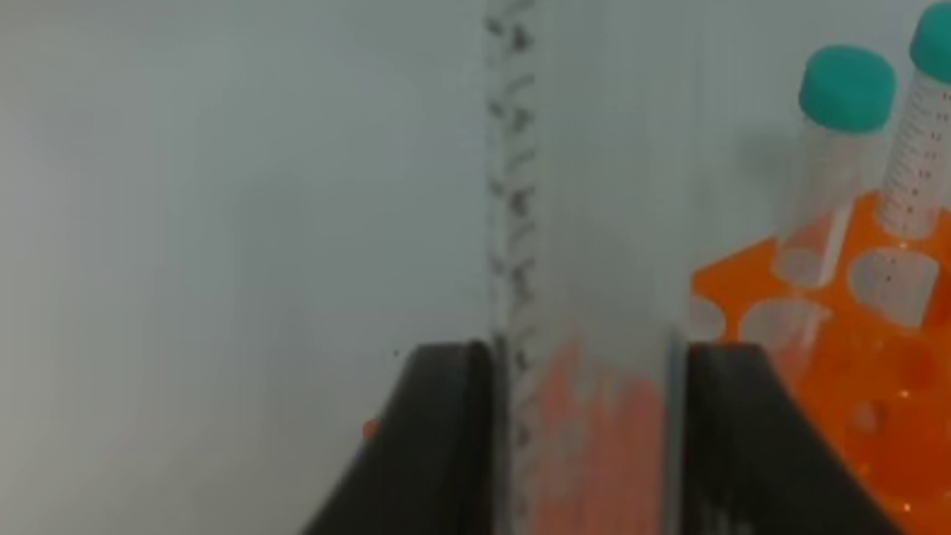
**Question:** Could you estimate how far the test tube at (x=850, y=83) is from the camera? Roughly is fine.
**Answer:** 34cm.

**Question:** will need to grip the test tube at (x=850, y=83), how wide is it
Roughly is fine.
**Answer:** 2cm.

